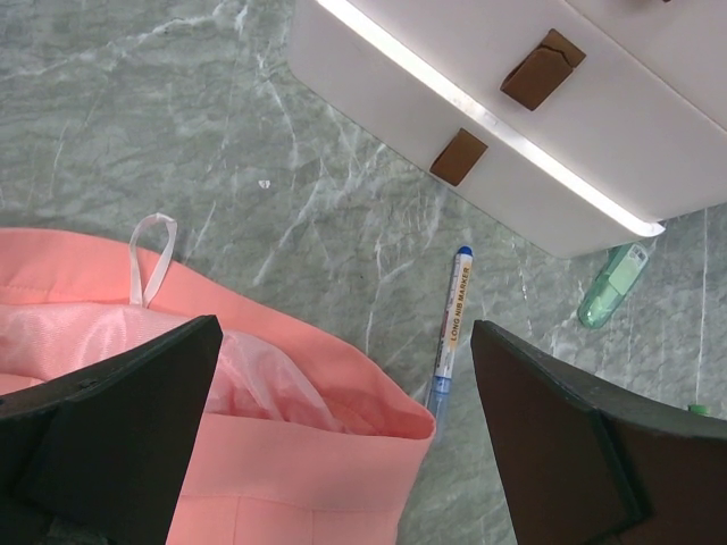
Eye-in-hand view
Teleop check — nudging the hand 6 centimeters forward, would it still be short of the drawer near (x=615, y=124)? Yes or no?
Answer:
Yes
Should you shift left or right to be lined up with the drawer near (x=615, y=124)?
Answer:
right
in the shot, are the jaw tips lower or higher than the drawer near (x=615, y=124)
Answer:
Lower
